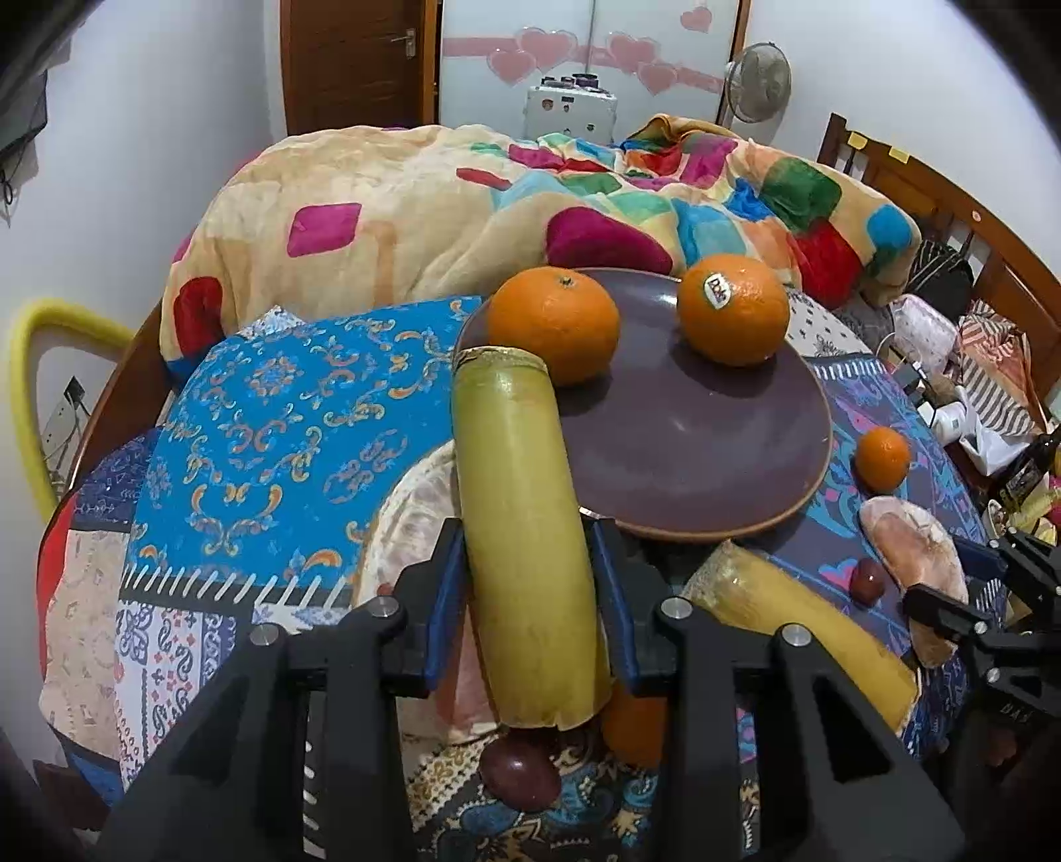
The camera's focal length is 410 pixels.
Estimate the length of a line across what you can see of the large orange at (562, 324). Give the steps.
Physical size ≈ 5.9 cm
Opposite edges: (503, 285), (611, 356)
Size in the image = √((611 - 503)² + (356 - 285)²) = 129 px
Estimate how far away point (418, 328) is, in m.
0.229
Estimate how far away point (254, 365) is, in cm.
20.4
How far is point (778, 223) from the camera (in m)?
0.511
